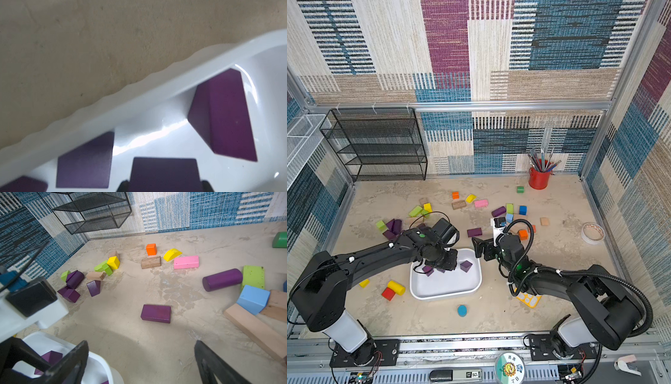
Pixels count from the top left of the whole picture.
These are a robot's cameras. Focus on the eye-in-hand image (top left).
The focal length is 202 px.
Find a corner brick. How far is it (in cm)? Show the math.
Pixel: (225, 118)
Endpoints: (191, 125), (248, 114)
Size in the image = √((248 - 191)² + (125 - 114)²) = 58 px
Physical size ≈ 3.6 cm
Depth = focal length · physical size / size in the image = 202 · 3.6 / 58 = 12.5 cm
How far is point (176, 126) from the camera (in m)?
0.14
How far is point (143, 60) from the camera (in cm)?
13.1
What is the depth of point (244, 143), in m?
0.11
